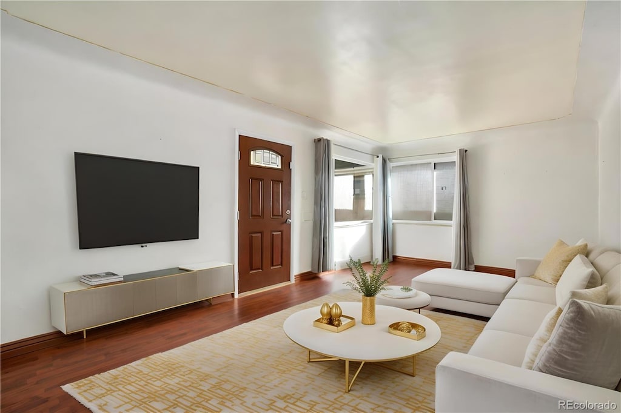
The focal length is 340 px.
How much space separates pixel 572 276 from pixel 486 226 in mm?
3861

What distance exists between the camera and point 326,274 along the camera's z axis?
5996 millimetres

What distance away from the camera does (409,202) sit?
288 inches

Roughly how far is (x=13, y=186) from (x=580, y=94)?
5.62 m

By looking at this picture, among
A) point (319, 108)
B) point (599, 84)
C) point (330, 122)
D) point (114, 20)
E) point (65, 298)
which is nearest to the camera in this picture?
point (114, 20)

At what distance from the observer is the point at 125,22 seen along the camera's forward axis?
2387 millimetres

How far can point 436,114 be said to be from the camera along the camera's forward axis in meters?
4.84

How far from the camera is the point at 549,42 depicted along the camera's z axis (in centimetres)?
265

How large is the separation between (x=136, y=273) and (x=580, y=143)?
6558 millimetres

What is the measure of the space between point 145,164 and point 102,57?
1.08 meters

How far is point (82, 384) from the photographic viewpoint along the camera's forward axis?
7.51 feet

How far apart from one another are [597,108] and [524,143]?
60.0 inches

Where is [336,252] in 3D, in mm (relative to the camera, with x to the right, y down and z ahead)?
(491, 884, 6441)

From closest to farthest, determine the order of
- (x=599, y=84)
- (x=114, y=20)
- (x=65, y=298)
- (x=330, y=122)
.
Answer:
(x=114, y=20), (x=65, y=298), (x=599, y=84), (x=330, y=122)

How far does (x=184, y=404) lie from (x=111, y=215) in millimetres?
2094

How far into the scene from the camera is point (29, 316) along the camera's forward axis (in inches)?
113

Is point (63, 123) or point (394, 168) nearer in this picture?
point (63, 123)

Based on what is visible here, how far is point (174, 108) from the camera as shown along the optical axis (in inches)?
155

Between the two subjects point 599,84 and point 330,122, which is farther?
point 330,122

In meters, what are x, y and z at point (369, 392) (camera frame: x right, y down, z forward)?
(0.38, 1.21, 2.19)

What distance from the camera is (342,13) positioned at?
2270mm

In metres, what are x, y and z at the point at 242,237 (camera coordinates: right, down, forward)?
(-0.94, 0.42, 4.68)

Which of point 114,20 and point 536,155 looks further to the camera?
point 536,155
